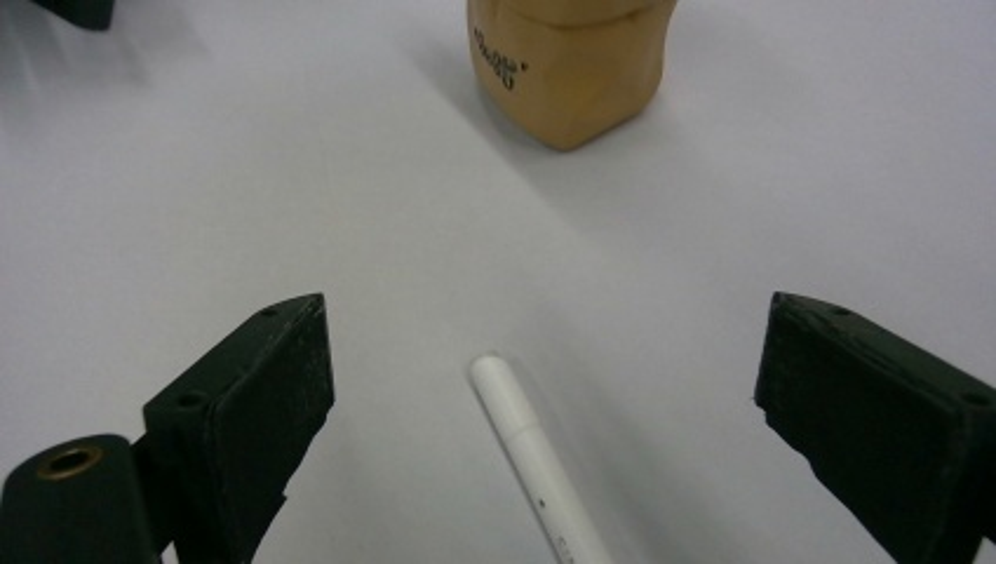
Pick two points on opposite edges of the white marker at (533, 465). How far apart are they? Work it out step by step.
Actual size: about 1.2 cm
Endpoints: (517, 474), (555, 455)
Size in the image = sqrt((555 - 517)^2 + (474 - 455)^2) = 42 px
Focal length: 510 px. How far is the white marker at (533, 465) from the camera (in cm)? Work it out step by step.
Distance from the camera = focal length * actual size / size in the image = 510 * 1.2 / 42 = 14.6 cm
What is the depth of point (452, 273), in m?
0.19
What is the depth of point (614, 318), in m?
0.18
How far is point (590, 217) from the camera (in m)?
0.20
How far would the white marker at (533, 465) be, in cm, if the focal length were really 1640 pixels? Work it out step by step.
Distance from the camera = focal length * actual size / size in the image = 1640 * 1.2 / 42 = 46.9 cm
